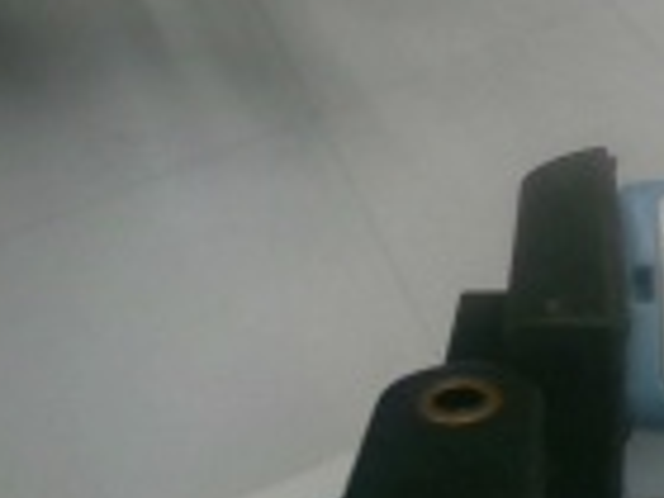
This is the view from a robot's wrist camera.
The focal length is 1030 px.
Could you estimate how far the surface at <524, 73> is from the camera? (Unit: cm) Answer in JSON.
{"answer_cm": 28.3}
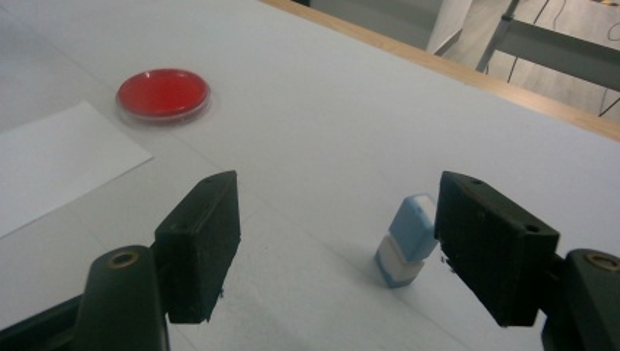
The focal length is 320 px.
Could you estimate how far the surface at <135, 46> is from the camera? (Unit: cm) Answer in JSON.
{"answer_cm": 37.0}
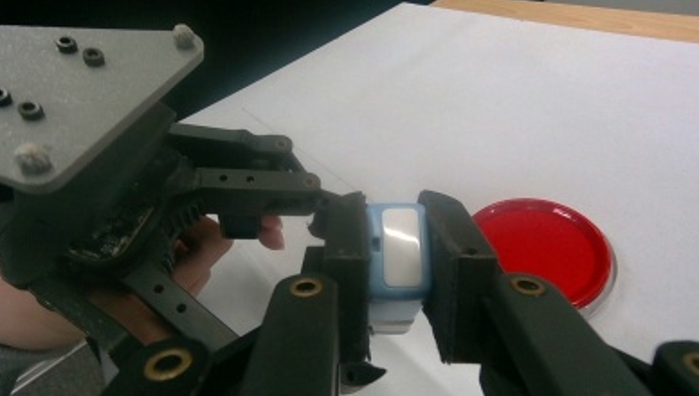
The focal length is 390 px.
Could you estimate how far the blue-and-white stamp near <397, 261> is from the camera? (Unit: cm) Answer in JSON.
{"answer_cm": 8.8}
